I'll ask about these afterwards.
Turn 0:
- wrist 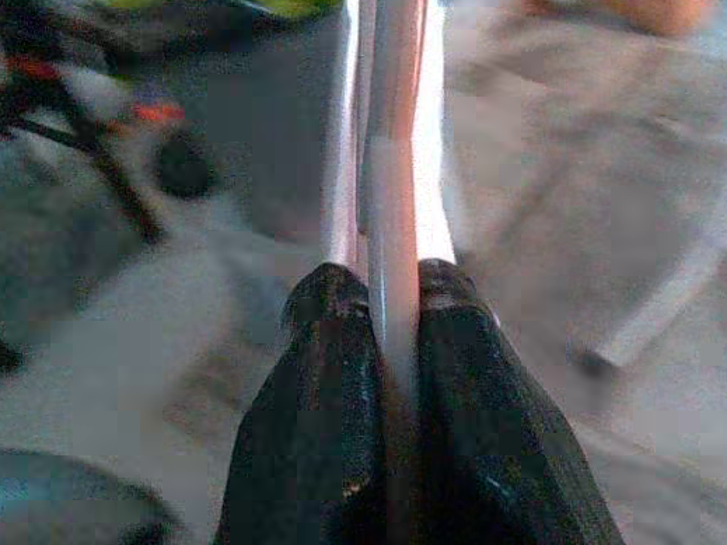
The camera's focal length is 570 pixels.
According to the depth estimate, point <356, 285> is 0.08 m from the camera.
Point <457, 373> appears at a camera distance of 0.07 m.
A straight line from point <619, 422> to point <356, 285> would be 0.84 m long.
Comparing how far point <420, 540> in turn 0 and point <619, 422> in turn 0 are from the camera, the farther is point <619, 422> in turn 0.
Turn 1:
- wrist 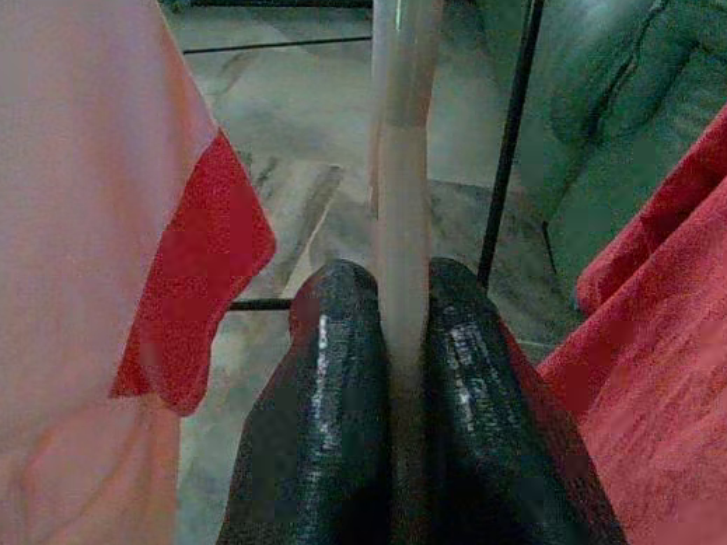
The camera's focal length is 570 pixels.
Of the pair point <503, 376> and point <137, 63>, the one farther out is point <137, 63>.
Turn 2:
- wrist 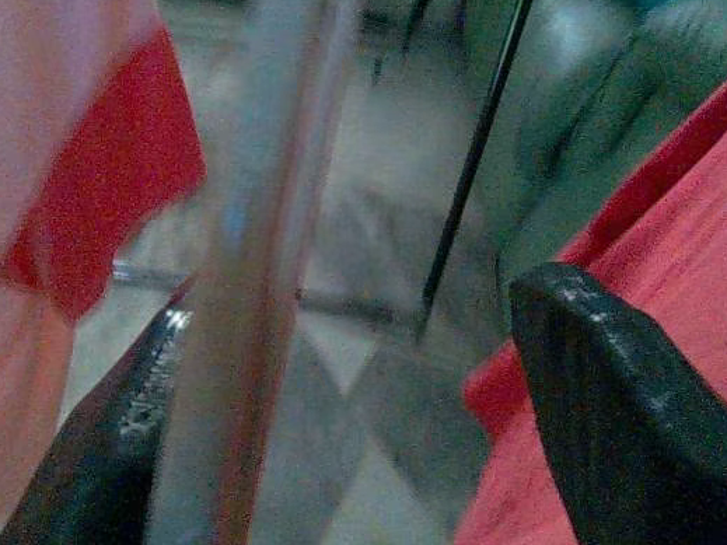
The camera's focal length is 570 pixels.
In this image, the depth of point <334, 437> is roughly 0.75 m.
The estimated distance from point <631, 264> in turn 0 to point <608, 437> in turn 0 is 0.30 m.
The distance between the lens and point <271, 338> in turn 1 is 0.83 m.
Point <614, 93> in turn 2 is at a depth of 0.61 m.
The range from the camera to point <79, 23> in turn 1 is 0.18 m.
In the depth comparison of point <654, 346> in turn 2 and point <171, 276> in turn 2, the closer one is point <654, 346> in turn 2.
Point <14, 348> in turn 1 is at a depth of 0.21 m.
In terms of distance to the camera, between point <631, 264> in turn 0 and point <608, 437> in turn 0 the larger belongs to point <631, 264> in turn 0.
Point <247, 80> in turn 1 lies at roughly 1.06 m from the camera.
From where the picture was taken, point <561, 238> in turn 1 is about 0.84 m away.
